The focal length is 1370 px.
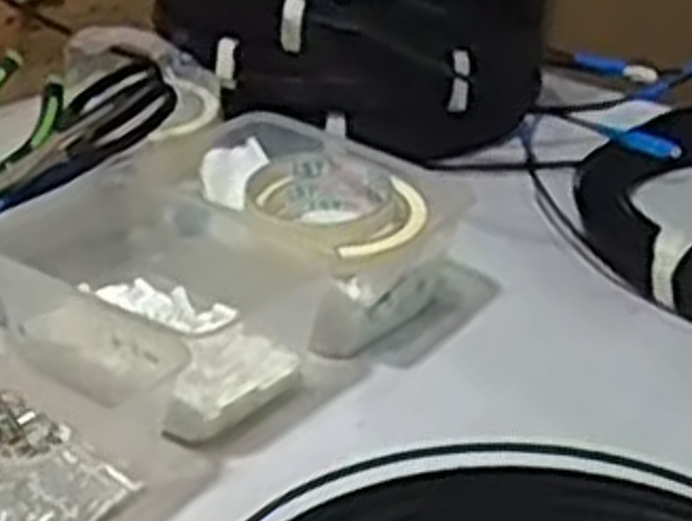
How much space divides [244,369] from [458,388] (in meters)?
0.116

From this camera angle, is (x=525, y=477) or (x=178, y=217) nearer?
(x=525, y=477)

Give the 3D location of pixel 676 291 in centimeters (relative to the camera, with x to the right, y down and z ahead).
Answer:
(18.6, 1.8, 80.5)

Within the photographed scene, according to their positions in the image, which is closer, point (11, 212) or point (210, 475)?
point (210, 475)

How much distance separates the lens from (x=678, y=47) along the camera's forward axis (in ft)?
5.399

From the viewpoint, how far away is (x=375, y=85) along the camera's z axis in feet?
3.090

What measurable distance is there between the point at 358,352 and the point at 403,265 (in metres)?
0.054

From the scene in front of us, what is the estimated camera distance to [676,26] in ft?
5.379

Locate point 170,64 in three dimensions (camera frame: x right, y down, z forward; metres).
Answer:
(-0.117, -0.130, 0.914)

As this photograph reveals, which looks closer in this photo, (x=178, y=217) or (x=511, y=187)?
(x=178, y=217)

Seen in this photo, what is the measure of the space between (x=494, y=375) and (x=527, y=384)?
0.020 metres

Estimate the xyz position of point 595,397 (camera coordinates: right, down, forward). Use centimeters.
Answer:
(12.5, 6.9, 70.9)

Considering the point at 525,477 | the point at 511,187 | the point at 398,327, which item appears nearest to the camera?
the point at 525,477

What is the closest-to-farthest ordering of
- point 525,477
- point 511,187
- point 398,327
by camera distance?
point 525,477 → point 398,327 → point 511,187

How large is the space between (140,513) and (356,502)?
0.105 m

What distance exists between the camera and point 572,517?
0.612 m

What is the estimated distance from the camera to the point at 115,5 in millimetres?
1260

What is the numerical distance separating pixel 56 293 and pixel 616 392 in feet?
0.940

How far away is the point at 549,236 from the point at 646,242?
8.0 cm

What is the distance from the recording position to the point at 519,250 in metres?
0.872

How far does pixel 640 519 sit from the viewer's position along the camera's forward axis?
1.977 feet

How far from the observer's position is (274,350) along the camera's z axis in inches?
28.48

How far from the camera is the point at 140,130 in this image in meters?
0.775
